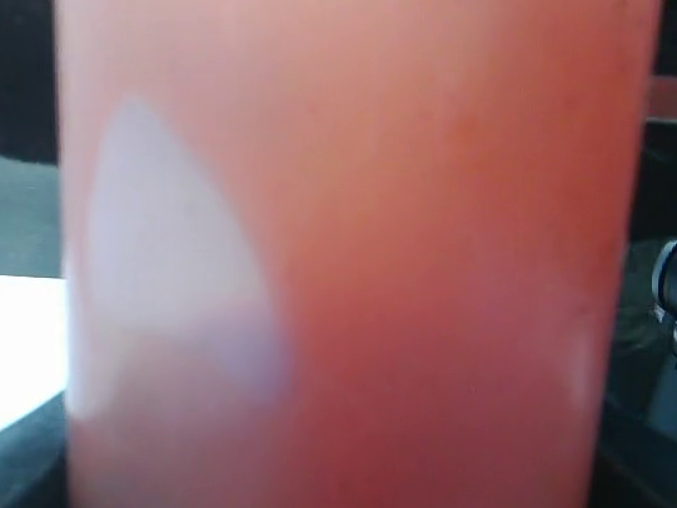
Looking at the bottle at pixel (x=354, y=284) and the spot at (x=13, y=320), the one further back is the spot at (x=13, y=320).
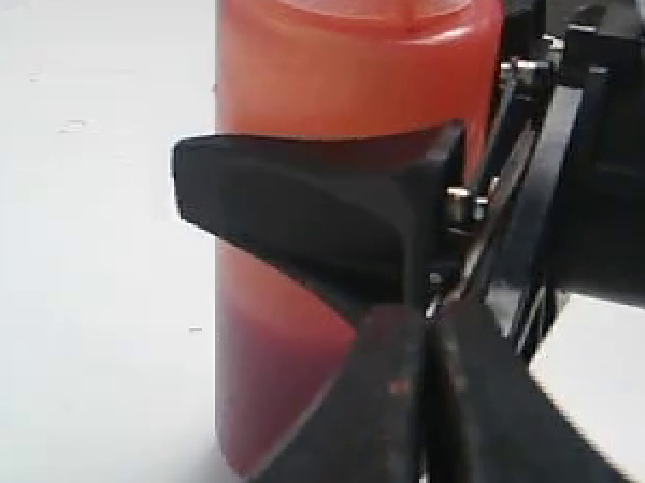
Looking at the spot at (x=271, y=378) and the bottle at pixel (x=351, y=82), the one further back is the spot at (x=271, y=378).
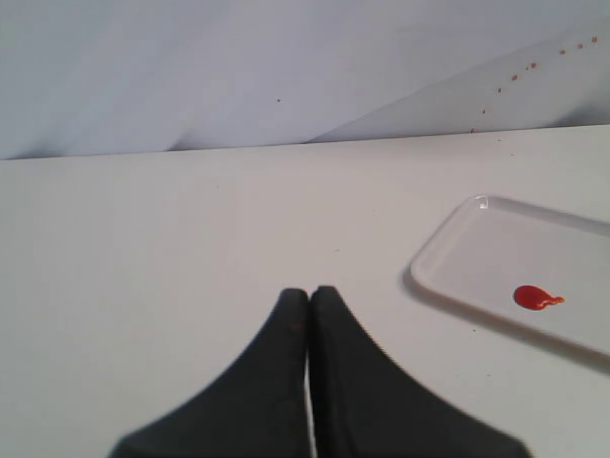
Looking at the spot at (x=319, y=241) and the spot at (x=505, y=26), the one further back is the spot at (x=505, y=26).
